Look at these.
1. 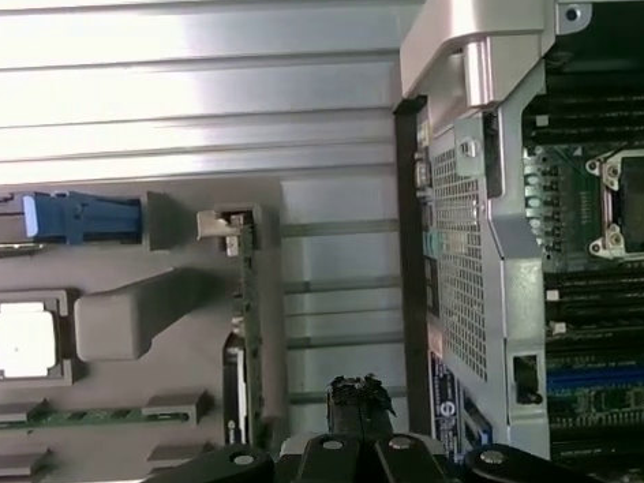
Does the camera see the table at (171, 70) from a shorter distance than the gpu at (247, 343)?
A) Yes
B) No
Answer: B
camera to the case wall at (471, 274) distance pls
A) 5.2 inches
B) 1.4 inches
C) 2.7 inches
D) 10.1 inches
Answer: D
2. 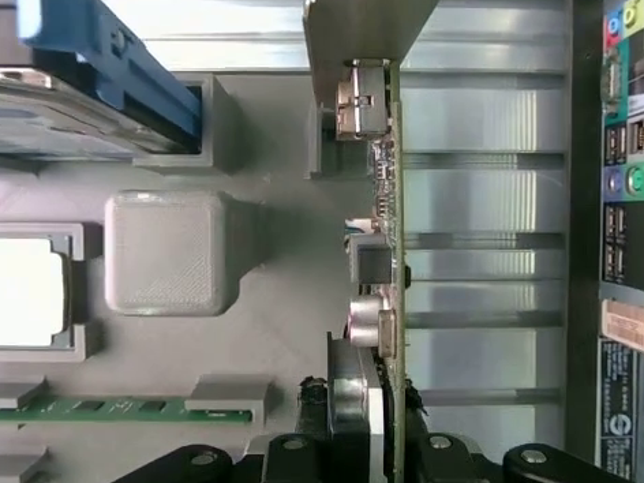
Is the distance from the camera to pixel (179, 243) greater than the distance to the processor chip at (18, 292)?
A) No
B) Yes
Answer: A
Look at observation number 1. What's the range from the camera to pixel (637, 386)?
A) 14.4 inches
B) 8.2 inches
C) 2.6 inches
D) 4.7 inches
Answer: A
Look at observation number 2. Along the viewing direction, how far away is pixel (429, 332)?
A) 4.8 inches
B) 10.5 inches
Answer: B
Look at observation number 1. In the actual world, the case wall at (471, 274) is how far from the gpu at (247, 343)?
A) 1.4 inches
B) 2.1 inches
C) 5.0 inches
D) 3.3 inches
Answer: C
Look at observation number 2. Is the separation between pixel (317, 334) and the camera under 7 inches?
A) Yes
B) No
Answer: B
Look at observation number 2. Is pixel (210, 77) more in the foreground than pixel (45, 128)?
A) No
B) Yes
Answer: A
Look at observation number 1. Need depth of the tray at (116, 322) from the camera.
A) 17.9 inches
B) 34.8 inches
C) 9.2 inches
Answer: C
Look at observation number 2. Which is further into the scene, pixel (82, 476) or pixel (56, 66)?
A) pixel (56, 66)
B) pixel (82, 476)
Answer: B
